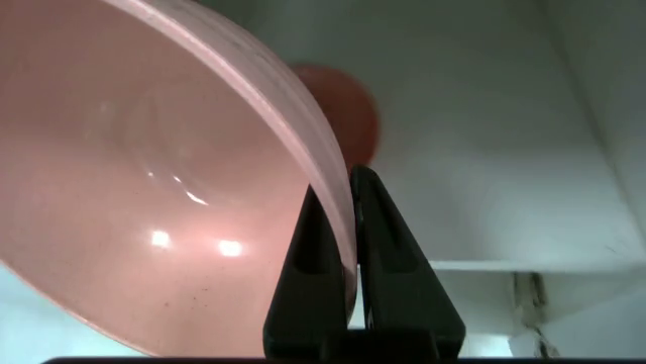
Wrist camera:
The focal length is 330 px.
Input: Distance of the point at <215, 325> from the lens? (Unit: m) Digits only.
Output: 0.144
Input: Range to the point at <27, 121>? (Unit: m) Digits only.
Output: 0.121
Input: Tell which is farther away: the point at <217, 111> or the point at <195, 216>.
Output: point at <195, 216>
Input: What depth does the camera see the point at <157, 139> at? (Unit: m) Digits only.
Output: 0.143
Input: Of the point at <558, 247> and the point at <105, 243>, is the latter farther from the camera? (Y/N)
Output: N.
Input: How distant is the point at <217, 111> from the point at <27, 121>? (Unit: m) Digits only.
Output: 0.068
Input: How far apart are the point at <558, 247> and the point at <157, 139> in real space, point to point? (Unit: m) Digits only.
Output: 0.209
